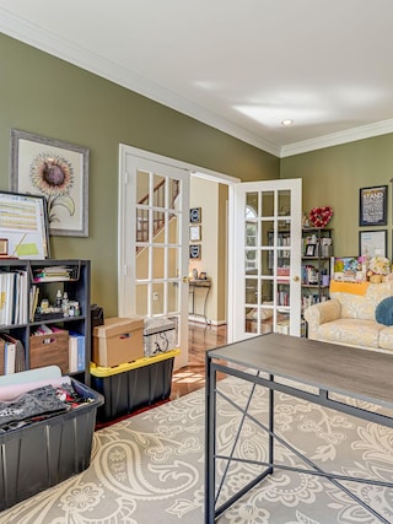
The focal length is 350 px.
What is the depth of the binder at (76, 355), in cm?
237.9
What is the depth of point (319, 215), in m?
4.633
